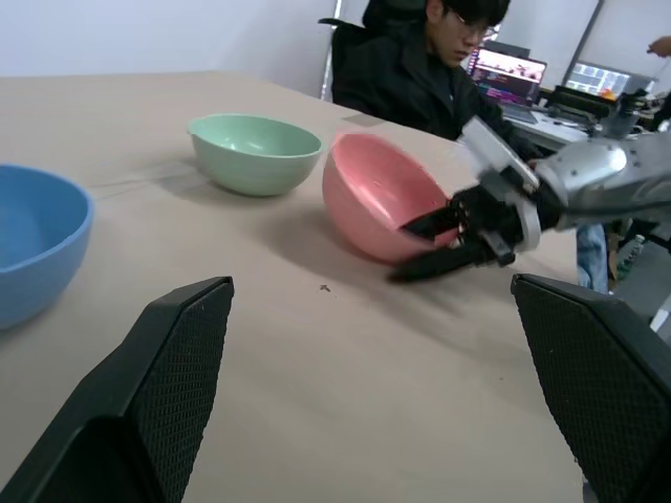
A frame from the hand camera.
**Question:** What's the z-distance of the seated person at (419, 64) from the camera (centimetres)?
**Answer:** 97.2 cm

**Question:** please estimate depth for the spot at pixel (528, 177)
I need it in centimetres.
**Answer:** 31.4 cm

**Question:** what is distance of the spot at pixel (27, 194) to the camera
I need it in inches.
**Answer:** 10.5 in

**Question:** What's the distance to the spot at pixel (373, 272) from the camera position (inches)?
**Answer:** 13.4 in

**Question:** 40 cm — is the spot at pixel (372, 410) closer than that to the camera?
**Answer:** Yes

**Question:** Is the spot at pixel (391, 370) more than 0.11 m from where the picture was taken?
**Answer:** Yes

